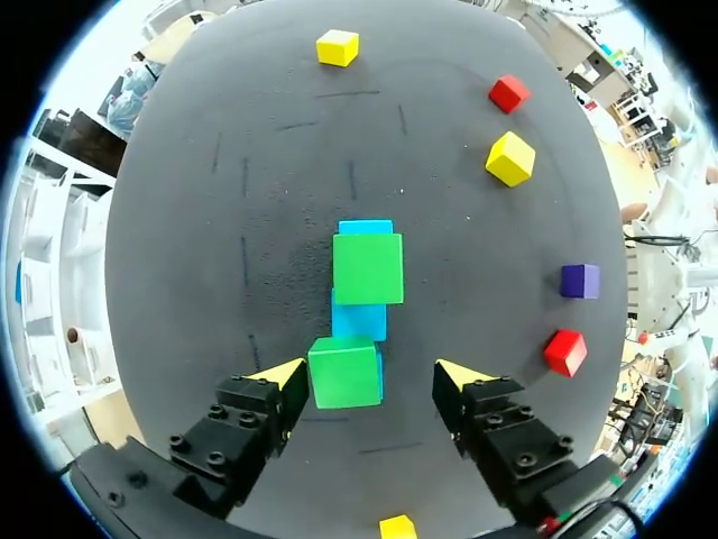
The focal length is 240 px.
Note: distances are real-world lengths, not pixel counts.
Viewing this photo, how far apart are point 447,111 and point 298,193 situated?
0.151 m

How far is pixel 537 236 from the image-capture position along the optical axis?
0.169m

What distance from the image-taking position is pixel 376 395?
0.099 meters

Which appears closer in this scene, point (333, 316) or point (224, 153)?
point (333, 316)

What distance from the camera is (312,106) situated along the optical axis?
0.162 meters

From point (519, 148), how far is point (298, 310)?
0.209 meters

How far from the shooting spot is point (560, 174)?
0.176m

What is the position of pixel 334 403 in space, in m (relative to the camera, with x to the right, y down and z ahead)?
(-0.016, 0.060, 0.097)

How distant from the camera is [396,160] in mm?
164

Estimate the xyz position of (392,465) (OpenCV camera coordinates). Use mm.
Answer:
(19, 164, 154)

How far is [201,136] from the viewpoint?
0.154 metres

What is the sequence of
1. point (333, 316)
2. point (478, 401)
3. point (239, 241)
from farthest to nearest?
1. point (239, 241)
2. point (333, 316)
3. point (478, 401)

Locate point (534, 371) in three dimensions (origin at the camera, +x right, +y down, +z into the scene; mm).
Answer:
(151, 88, 165)

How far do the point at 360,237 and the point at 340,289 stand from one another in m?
0.024

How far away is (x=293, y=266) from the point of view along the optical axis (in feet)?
0.512

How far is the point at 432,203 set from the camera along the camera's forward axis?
0.537 feet

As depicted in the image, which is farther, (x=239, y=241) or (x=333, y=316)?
(x=239, y=241)

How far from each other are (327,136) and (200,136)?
13.2cm

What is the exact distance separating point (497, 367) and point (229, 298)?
0.216 metres

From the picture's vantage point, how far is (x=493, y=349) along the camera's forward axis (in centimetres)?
16.3

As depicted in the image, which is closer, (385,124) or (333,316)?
(333,316)

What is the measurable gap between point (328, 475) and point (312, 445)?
4.0 centimetres

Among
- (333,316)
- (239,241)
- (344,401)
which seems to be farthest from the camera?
(239,241)
